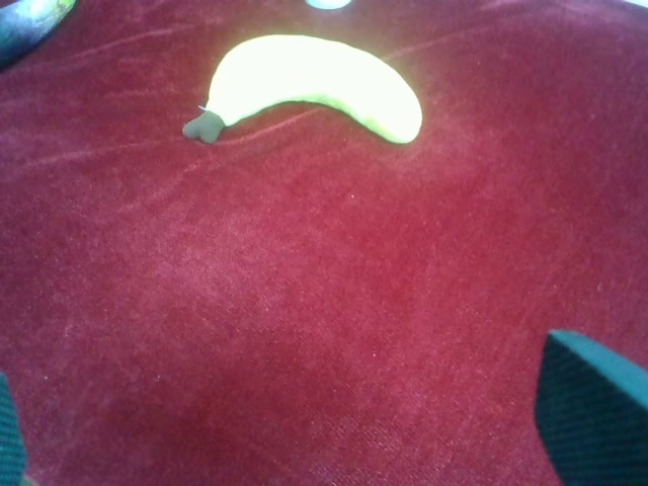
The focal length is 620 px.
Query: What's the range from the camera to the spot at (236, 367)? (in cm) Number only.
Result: 38.3
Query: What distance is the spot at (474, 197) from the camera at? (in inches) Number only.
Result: 17.6
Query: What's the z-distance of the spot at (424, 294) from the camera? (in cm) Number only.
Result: 40.4
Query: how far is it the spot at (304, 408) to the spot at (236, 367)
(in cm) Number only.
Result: 5.0
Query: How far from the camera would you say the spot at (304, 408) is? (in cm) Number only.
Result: 36.6
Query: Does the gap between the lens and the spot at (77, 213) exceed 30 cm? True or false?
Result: True.
